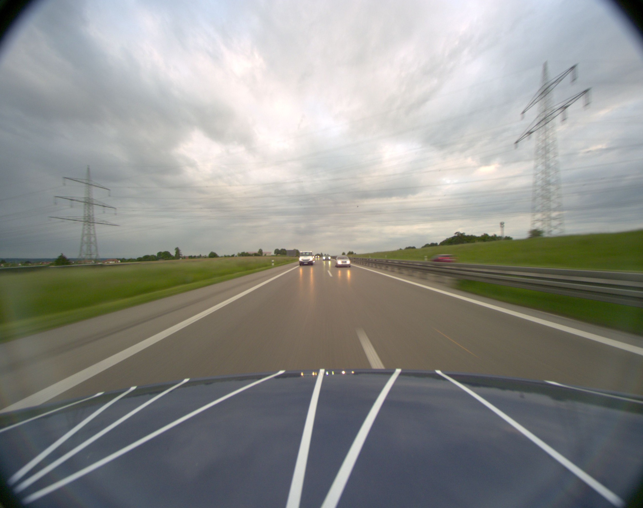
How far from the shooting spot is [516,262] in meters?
27.3

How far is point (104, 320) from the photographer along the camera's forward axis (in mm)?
6380

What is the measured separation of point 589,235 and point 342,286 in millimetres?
35701

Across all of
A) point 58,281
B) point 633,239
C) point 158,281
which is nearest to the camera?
point 58,281

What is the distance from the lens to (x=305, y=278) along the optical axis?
51.7ft

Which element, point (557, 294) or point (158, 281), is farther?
point (158, 281)

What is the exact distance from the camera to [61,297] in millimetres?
7792

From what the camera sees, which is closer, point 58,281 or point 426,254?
point 58,281

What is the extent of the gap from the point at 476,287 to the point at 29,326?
14467mm

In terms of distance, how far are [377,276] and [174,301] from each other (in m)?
11.7

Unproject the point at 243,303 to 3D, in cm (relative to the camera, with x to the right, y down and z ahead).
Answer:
(-281, 166, 796)

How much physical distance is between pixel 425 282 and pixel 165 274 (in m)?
15.9

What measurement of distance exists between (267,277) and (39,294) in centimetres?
1081

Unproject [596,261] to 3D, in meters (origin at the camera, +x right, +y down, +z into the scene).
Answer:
(24.66, 0.40, 20.33)

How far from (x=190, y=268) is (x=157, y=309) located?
1207 cm

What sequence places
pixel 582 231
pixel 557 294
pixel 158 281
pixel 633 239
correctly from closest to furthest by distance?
pixel 557 294, pixel 158 281, pixel 633 239, pixel 582 231

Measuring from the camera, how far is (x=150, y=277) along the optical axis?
13.4 meters

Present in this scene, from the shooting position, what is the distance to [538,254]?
27186 mm

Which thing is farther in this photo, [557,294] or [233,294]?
[233,294]

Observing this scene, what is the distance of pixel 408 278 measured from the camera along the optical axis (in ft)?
47.5

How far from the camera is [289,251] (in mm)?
75580

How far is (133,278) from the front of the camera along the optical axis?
12.4m

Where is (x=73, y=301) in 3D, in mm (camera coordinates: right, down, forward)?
(-8830, 1588, 8003)
